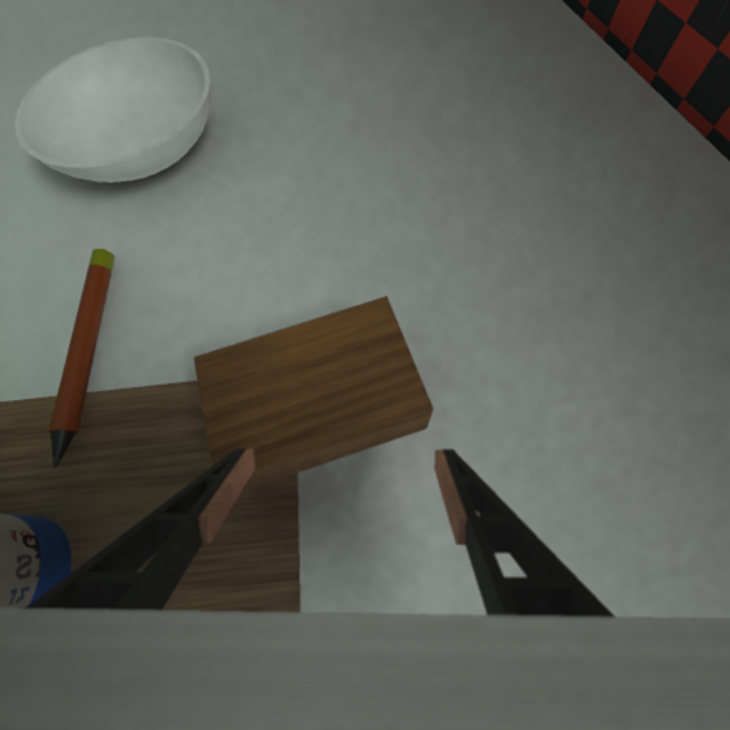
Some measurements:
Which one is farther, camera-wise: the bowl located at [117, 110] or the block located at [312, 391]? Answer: bowl
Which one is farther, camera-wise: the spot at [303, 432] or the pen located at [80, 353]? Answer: pen located at [80, 353]
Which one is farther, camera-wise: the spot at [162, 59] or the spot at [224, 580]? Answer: spot at [162, 59]
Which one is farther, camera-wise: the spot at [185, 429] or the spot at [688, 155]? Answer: spot at [688, 155]
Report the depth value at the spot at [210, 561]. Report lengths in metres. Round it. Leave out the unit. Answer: 0.15
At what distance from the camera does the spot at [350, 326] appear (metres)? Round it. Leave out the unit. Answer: 0.15
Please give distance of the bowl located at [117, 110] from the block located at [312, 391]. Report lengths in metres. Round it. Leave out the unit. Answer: 0.26
